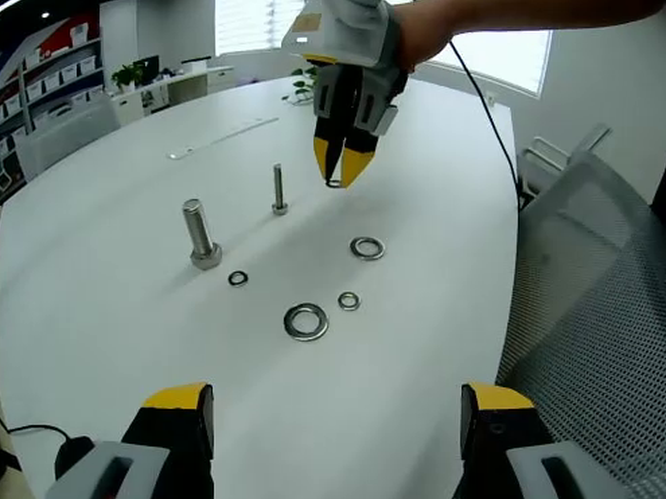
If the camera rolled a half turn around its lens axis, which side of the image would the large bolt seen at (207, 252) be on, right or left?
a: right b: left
a: right
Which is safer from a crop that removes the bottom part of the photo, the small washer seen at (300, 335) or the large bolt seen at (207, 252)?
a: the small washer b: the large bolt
b: the large bolt
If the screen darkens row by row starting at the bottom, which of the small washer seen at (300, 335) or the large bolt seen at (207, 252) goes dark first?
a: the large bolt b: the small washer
b: the small washer
